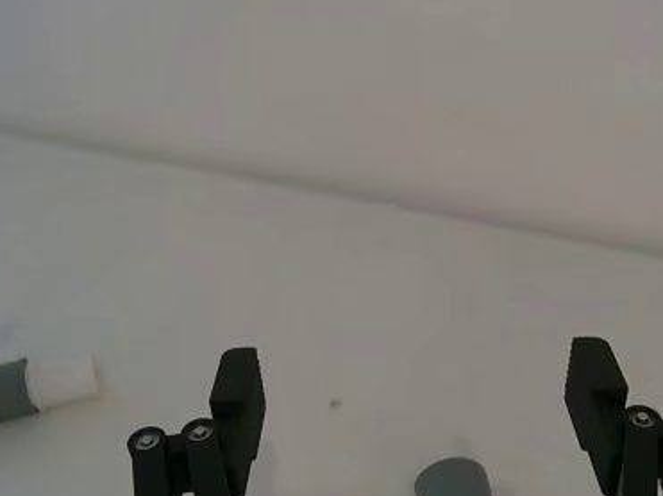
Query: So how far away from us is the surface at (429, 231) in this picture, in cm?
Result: 40.6 cm
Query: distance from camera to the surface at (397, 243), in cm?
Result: 40.0 cm
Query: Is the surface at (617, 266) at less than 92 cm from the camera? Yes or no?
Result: Yes
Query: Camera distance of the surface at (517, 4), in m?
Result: 0.382 m
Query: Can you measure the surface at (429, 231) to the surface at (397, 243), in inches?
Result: 0.8 in
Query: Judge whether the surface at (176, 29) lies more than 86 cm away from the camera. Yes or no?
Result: No
